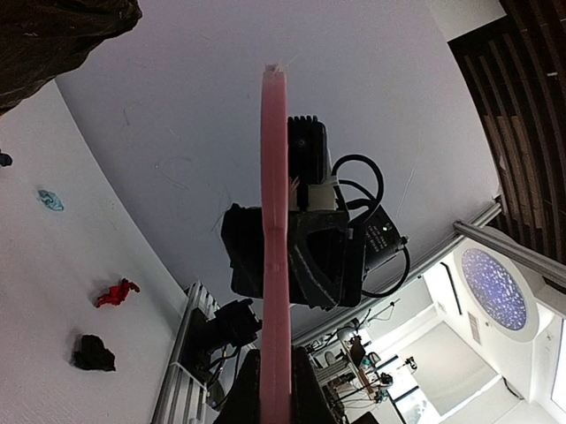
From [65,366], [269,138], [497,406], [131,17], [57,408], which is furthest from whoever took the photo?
[497,406]

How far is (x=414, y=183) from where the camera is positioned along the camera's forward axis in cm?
75.5

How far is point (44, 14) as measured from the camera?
0.087m

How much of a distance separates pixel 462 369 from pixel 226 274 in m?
4.862

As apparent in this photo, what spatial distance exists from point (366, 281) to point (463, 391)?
452.3 cm

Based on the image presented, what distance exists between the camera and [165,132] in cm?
66.3

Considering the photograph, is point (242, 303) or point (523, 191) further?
point (523, 191)

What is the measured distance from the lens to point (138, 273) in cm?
55.1

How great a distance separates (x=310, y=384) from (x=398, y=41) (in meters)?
0.832

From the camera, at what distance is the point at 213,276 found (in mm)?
748

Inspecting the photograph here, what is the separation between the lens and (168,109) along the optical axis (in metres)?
0.653

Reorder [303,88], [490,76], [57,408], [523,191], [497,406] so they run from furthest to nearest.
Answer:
1. [497,406]
2. [523,191]
3. [490,76]
4. [303,88]
5. [57,408]

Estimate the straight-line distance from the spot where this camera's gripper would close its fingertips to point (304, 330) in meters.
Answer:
0.789

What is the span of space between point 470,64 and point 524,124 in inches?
23.51

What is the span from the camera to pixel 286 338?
3.15 inches

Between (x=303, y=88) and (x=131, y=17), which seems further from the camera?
(x=303, y=88)

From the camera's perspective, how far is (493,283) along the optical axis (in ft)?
8.306

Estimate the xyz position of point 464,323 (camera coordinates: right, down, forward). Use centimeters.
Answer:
(295.3, 181.5, 380.2)

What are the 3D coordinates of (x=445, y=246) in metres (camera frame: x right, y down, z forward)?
(0.502, 0.115, 0.787)

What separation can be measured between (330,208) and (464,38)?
2.274m

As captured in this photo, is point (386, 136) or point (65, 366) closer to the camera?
point (65, 366)

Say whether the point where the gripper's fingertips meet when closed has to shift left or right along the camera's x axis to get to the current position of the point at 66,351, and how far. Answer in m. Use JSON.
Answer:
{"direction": "left", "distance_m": 0.254}

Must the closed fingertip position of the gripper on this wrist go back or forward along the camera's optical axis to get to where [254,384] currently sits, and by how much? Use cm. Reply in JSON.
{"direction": "back", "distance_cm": 2.3}

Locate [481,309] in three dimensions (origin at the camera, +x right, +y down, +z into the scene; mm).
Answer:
(2514, 1248, 2924)

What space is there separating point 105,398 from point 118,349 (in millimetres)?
92

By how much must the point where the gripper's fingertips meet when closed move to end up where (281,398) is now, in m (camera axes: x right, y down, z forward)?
(0.002, -0.005, -0.028)

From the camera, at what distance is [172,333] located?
0.540 metres
